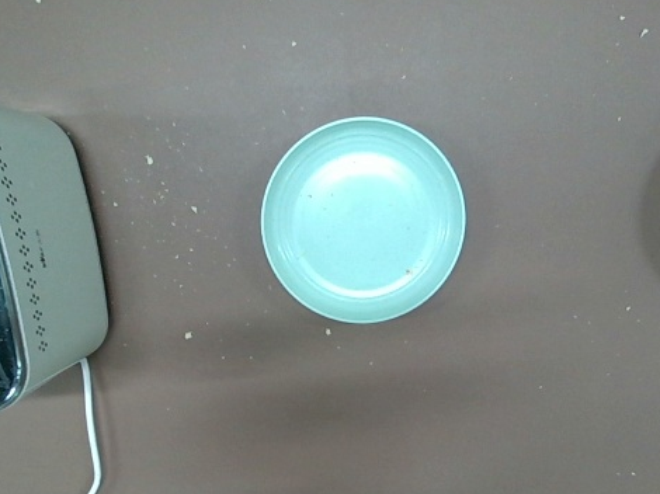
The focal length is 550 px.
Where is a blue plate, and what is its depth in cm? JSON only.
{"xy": [364, 214], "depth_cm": 54.4}
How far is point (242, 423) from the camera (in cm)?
61.1
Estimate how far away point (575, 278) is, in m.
0.556
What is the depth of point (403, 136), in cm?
51.3
